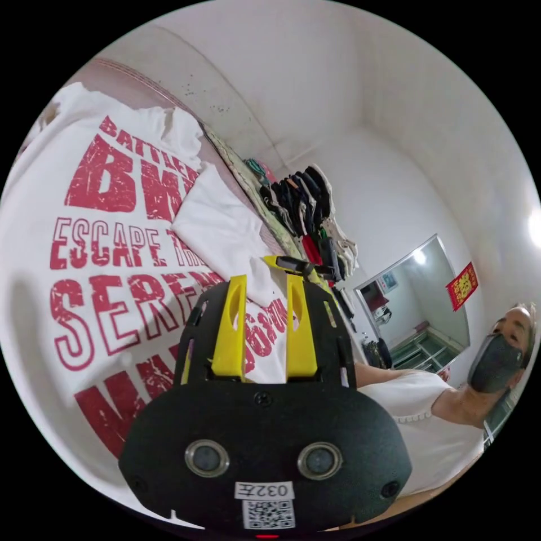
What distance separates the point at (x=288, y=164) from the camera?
roughly 205.7 centimetres

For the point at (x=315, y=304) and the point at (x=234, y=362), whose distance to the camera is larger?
the point at (x=315, y=304)

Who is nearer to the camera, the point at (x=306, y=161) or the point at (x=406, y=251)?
the point at (x=406, y=251)

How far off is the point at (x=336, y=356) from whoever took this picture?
roughly 6.7 centimetres

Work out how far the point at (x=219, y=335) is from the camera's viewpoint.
roughly 7.5 centimetres

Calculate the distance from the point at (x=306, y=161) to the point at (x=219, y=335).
roughly 262.8 centimetres

